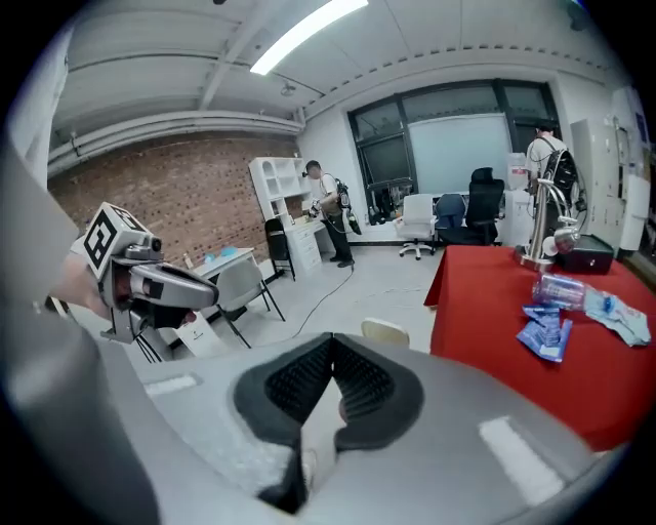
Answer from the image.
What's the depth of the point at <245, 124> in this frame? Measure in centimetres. 164.8 cm
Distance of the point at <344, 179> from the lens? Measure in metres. 2.598 m
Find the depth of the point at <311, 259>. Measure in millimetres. 2363 mm
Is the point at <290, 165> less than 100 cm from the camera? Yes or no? no
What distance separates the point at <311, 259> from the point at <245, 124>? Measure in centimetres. 227.6 cm
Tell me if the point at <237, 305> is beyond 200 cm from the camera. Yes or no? no
